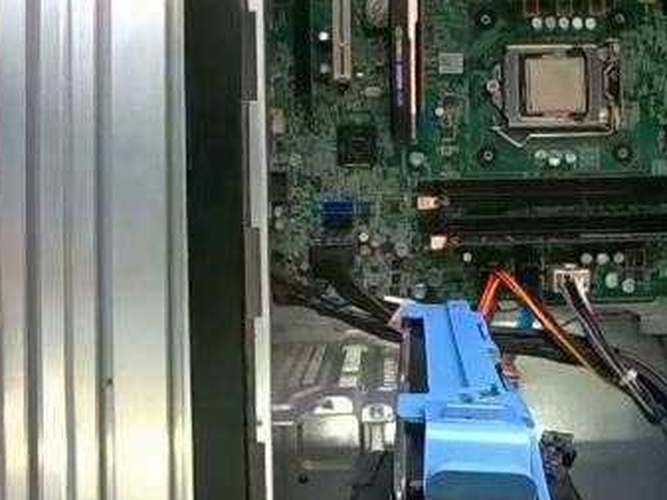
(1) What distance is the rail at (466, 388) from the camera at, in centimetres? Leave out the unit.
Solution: 17.1
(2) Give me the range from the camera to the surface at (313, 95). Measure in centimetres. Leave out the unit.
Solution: 42.3
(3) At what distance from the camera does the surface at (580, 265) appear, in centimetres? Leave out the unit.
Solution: 41.7
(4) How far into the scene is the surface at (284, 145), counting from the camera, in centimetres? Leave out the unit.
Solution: 42.6
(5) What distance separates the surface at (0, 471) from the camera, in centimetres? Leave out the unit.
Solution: 47.7
